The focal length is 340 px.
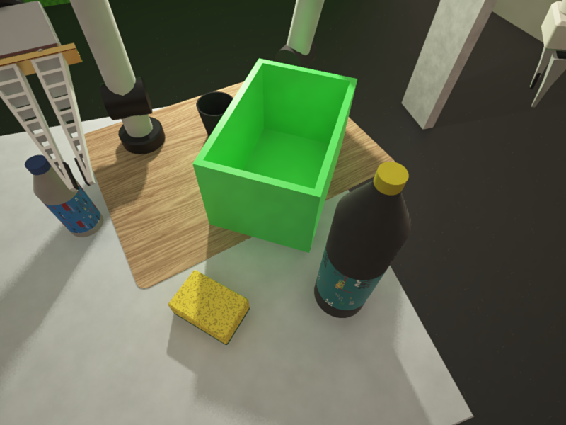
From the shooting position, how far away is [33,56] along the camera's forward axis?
0.30m

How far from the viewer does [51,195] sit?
0.53 metres

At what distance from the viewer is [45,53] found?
0.30 m

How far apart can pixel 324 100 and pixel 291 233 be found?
296mm

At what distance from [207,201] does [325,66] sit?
1878mm

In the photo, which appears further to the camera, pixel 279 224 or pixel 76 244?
pixel 76 244

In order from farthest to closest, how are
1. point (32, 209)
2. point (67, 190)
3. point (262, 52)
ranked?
point (262, 52)
point (32, 209)
point (67, 190)

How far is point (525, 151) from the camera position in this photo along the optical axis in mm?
1782

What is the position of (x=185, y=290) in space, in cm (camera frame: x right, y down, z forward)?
(-15.4, 12.3, 53.6)

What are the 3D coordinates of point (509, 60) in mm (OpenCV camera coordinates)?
(1526, -1022, 2273)

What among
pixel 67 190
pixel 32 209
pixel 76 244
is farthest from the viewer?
pixel 32 209

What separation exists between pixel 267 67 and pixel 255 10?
7.421 ft

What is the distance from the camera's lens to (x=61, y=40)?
7.401 feet

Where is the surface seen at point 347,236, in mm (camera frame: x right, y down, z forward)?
(72, 27, 373)

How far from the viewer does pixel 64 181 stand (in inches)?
11.78

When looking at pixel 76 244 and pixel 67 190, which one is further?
pixel 76 244

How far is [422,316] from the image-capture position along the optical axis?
49.79 inches

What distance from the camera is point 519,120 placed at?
1925 millimetres

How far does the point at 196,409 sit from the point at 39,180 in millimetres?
414

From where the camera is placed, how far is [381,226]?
35.2 cm

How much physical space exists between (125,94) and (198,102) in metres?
0.14

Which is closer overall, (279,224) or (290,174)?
(279,224)

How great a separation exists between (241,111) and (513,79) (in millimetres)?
2268
